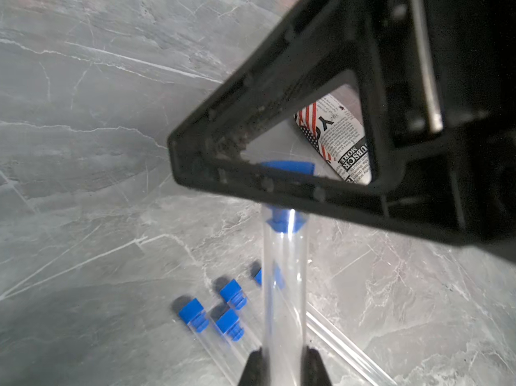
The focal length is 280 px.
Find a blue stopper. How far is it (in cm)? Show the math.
Location: (191, 313)
Endpoints: (186, 305), (204, 328)
Size in the image = √((204 - 186)² + (328 - 305)²) = 29 px
True size ≈ 2.1 cm
Depth = focal length · true size / size in the image = 280 · 2.1 / 29 = 20.3 cm
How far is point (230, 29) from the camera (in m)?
0.381
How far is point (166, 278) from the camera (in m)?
0.214
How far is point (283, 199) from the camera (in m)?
0.070
